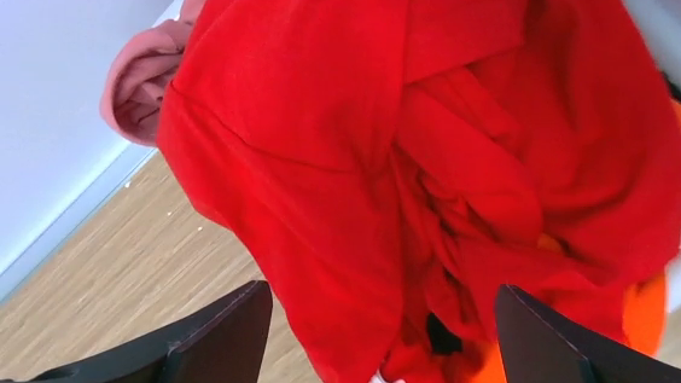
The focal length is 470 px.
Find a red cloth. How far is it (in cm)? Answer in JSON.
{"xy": [395, 115], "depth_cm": 20.0}
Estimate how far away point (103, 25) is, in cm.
34.7
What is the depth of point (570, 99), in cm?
22.5
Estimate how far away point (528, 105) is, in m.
0.219
